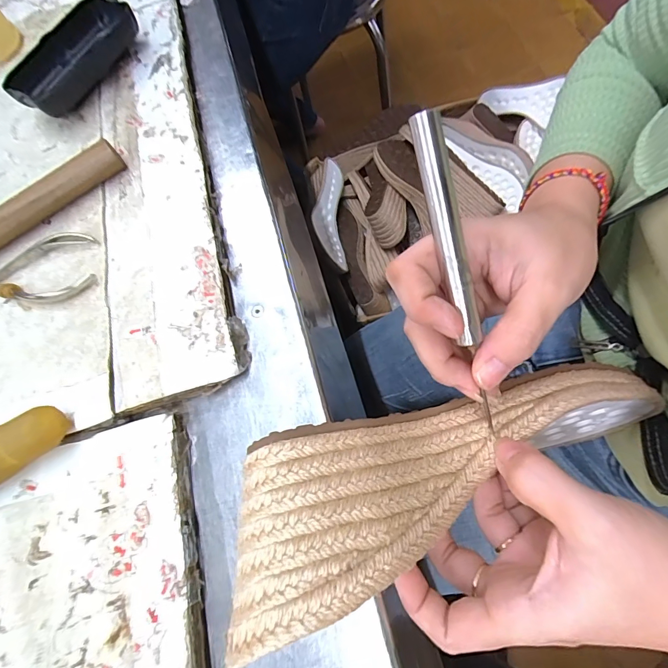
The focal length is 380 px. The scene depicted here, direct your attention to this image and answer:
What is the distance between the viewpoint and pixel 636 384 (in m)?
0.21

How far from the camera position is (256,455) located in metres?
0.17

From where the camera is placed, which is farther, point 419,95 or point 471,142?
point 419,95

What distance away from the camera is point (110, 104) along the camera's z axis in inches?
11.88

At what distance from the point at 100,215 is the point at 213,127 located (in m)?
0.11

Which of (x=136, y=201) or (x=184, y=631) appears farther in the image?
(x=136, y=201)

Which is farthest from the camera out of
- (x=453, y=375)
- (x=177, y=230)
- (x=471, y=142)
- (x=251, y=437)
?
(x=471, y=142)

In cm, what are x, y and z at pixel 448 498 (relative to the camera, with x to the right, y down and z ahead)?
(5.2, 7.3, 17.2)

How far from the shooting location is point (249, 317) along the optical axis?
245 millimetres

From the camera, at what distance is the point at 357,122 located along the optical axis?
1.35m

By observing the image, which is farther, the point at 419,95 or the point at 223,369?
the point at 419,95

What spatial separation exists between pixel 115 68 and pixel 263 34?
0.50 meters

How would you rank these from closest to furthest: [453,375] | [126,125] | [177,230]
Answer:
[453,375] < [177,230] < [126,125]

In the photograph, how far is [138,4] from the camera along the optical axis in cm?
33.4

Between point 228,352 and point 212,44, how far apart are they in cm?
29.4

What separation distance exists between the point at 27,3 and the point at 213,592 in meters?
0.53

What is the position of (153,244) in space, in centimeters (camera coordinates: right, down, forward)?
(-12.0, -6.1, 25.4)

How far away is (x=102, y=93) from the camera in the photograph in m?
0.30

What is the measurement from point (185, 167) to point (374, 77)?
1344 millimetres

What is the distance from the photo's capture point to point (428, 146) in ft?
0.49

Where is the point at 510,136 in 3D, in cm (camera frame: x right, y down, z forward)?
(36.8, -41.3, 75.2)

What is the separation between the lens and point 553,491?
15.0cm

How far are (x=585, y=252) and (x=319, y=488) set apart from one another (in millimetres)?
164
